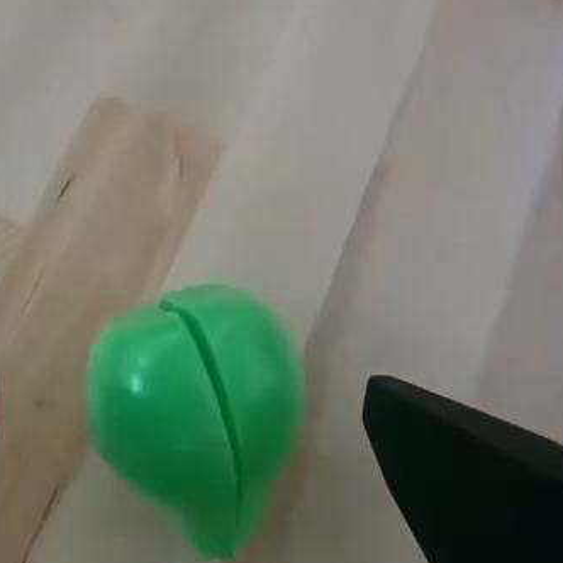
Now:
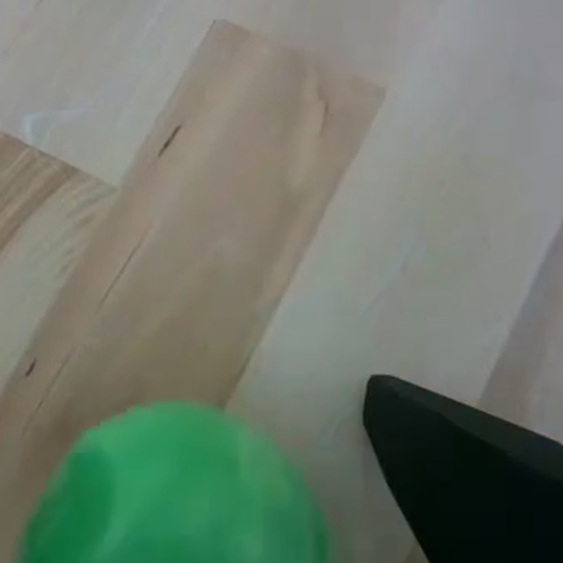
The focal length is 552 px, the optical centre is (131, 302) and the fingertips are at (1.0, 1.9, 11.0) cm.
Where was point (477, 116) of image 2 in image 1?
[287, 162]
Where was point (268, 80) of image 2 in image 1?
[139, 141]
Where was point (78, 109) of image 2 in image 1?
out of view
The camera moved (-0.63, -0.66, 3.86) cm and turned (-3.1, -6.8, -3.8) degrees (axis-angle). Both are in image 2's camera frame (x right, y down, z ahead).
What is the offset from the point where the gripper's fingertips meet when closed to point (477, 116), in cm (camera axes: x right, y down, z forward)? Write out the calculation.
In image 1: (287, 162)
Lens distortion: small
Without the rotation = (287, 162) rotated by (3.1, 6.8, 3.8) degrees = (374, 136)
Parallax in x = 374 − 477 = -103 px
Pixels from centre = 374 − 131 = 243 px
Depth = (focal length × move right − pixels from centre × move ahead) / parallax = (552 × (-0.63) − 243 × 3.86) / (-103) = (-347.76 − 937.98) / (-103) = -1285.74 / (-103) = 12.5 cm
Right of the camera = (x − centre x) × depth / focal length = (477 − 131) × 12.5 / 552 = 7.8 cm
Down from the camera = (y − centre y) × depth / focal length = (116 − 302) × 12.5 / 552 = -4.2 cm
Offset = (right, down, depth) − fingertips = (7.8, -4.2, 12.5) − (1.0, 1.9, 11.0) = (6.8, -6.1, 1.5) cm
Between the fingers? no
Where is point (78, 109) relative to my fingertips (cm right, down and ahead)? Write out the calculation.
In image 1: out of view, so can't triangulate
Depth ≈ 12.9 cm
Right of the camera = (x − centre x) × depth / focal length = (78 − 131) × 12.9 / 552 = -1.2 cm
Down from the camera = (y − centre y) × depth / focal length = (109 − 302) × 12.9 / 552 = -4.5 cm
Offset = (right, down, depth) − fingertips = (-1.2, -4.5, 12.9) − (1.0, 1.9, 11.0) = (-2.2, -6.4, 1.9) cm
Between the fingers? no
